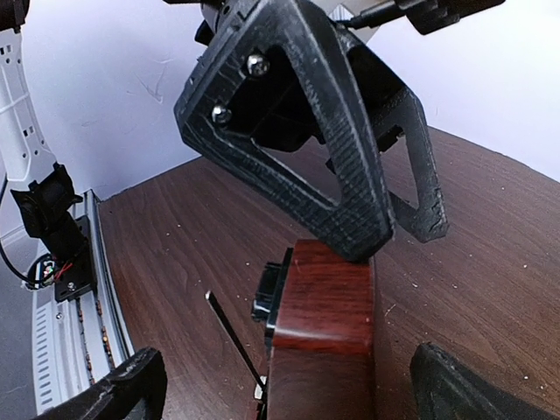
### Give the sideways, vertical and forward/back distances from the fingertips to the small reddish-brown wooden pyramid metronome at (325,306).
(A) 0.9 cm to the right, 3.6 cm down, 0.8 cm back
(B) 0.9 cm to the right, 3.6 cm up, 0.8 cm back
(B) 0.9 cm to the right, 3.6 cm up, 0.8 cm back

